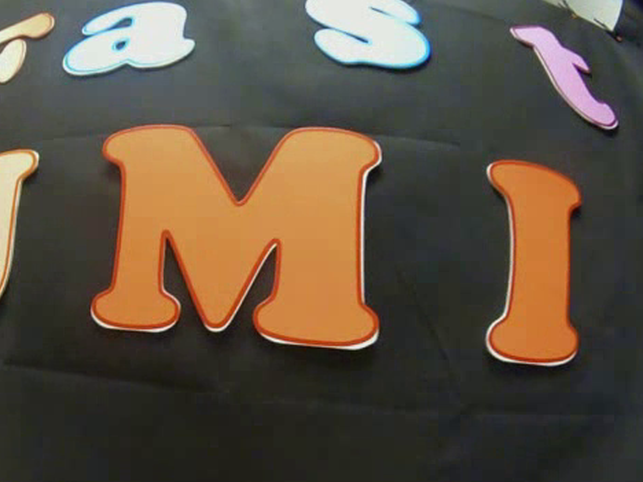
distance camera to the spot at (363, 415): 53.8 cm
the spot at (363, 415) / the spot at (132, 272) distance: 37.7 cm
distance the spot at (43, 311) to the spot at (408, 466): 57.2 cm
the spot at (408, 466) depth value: 52.1 cm
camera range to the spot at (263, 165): 63.1 cm
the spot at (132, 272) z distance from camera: 55.2 cm
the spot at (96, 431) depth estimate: 48.1 cm
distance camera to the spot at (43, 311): 52.3 cm
